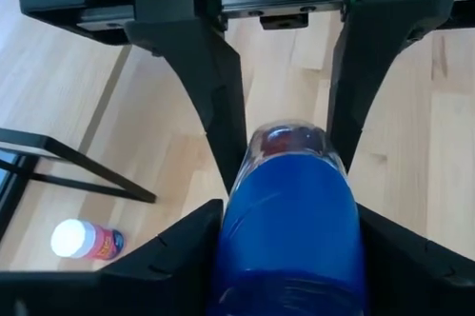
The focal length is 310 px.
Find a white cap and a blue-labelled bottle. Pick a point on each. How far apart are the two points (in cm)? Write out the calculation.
White cap: at (72, 240), depth ~ 31.1 cm
Blue-labelled bottle: at (287, 286), depth ~ 7.0 cm
Offset across the image ~ 20.0 cm
Depth offset = 31.1 - 7.0 = 24.1 cm
Distance = sqrt(offset across the image**2 + depth offset**2) = sqrt(20.0**2 + 24.1**2) = 31.3 cm
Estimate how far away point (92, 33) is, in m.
0.13
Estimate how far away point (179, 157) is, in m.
0.41
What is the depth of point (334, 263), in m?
0.07
